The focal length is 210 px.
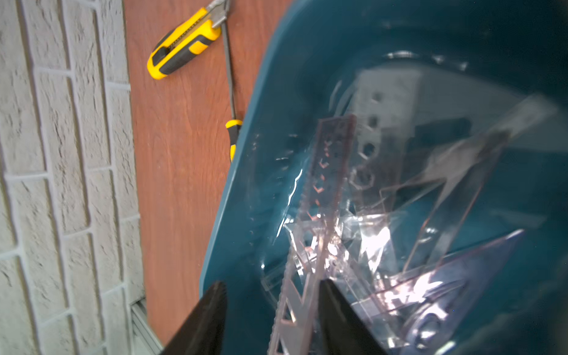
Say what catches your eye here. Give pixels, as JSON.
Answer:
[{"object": "long purplish ruler", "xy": [326, 193]}]

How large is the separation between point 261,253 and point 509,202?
176mm

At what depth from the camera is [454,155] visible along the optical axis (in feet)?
0.37

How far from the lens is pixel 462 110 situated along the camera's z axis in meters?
0.11

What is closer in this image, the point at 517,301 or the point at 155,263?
the point at 517,301

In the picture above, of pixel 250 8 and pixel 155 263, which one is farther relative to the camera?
pixel 155 263

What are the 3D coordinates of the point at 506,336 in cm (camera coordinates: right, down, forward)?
(11.4, 7.6, 11.0)

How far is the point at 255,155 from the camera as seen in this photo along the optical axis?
5.14 inches

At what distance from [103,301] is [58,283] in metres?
0.10

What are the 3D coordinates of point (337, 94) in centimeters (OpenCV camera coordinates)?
(3.5, -5.1, 13.8)

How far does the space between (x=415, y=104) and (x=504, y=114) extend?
0.04 m

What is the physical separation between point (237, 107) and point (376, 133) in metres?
0.13

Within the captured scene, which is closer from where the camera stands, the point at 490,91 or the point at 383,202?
the point at 490,91

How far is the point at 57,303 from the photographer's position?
383mm

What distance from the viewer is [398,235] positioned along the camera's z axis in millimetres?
131

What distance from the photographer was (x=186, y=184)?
0.27 meters

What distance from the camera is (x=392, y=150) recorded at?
0.414ft

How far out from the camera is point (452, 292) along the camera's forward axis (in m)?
0.12
